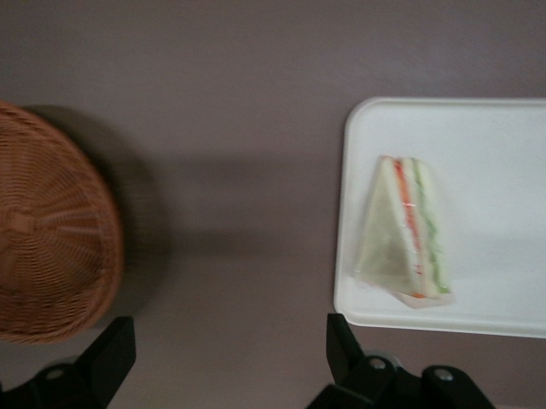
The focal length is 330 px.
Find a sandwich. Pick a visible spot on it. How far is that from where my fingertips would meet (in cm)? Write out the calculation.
Where the fingertips would meet: pixel (250, 314), depth ≈ 16.3 cm
Sandwich: pixel (407, 230), depth ≈ 37.4 cm
Ahead = object depth − fingertip depth = 37.4 − 16.3 = 21.1 cm
Right of the fingertips ≈ 16.2 cm
Down from the fingertips ≈ -2.8 cm
Distance = √(ahead² + right² + down²) = √(21.1² + 16.2² + (-2.8)²) = 26.7 cm
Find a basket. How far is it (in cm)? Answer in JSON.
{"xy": [51, 230], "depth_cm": 40.7}
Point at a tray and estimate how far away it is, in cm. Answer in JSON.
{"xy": [486, 153], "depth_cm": 34.5}
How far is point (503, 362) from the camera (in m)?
0.409
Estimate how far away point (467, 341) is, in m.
0.407
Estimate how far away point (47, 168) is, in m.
0.383
